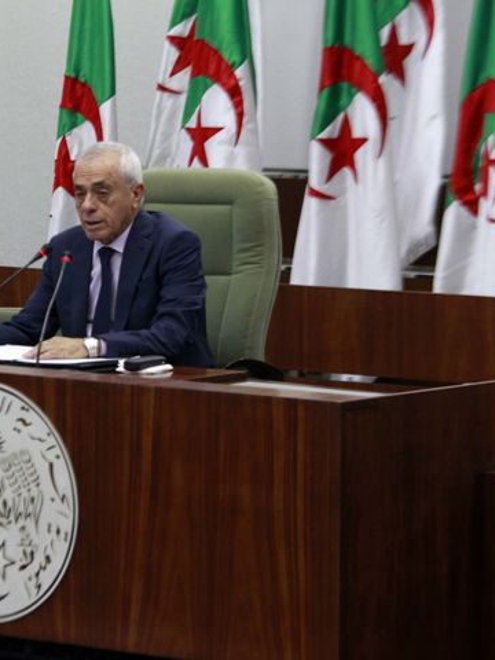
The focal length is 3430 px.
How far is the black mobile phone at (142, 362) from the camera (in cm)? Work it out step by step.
Edge pixels: (124, 369), (165, 358)
True size parallel to the image plane: about 8.3 cm
Apparent size = sqrt((165 - 124)^2 + (369 - 358)^2) = 42 px
Distance = focal length * true size / apparent size = 3430 * 8.3 / 42 = 677.8 cm
